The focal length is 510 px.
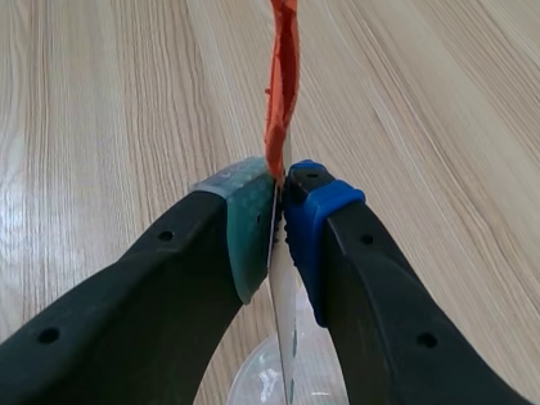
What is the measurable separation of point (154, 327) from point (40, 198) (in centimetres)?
39.3

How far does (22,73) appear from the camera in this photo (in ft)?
1.722

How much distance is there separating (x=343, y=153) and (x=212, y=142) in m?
0.117

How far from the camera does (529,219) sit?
1.257ft

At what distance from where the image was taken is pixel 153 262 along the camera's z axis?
0.271 feet

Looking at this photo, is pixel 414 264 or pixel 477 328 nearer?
pixel 477 328

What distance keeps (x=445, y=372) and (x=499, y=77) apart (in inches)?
19.04

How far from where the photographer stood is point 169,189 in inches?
16.89

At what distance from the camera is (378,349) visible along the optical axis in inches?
2.63

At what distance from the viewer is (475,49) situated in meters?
0.499

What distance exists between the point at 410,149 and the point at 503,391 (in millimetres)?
392

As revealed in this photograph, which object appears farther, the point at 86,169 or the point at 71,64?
the point at 71,64

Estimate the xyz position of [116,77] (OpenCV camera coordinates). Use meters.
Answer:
(-0.152, -0.124, 0.511)

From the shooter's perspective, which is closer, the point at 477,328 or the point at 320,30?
the point at 477,328

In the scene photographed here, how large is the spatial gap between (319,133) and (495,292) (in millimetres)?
200

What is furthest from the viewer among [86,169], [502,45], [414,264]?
[502,45]

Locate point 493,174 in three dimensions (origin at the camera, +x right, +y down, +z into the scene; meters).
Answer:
(0.190, -0.024, 0.410)

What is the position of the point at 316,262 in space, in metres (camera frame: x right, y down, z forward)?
(0.010, 0.012, 0.103)

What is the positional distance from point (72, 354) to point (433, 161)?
39.7cm

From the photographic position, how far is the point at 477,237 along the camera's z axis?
0.378m

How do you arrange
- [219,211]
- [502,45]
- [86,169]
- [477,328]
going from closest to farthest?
[219,211] < [477,328] < [86,169] < [502,45]

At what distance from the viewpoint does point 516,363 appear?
1.066 feet

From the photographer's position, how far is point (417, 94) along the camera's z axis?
468 mm
